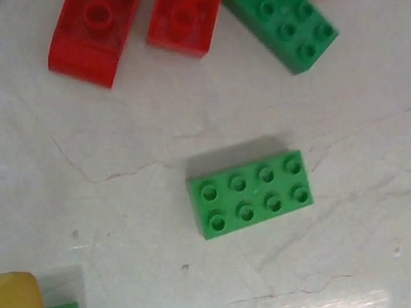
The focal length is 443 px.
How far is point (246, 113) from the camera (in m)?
0.257
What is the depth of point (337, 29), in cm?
27.6
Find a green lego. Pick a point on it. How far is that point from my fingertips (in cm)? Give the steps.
Where the fingertips would meet: at (261, 295), depth ≈ 9.3 cm
Green lego: at (250, 192), depth ≈ 23.8 cm
Forward = object depth - fingertip depth = 23.8 - 9.3 = 14.5 cm
Right of the fingertips ≈ -0.5 cm
Down from the fingertips ≈ -0.1 cm
Total distance = √(forward² + right² + down²) = √(14.5² + (-0.5)² + (-0.1)²) = 14.5 cm
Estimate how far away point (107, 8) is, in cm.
21.5
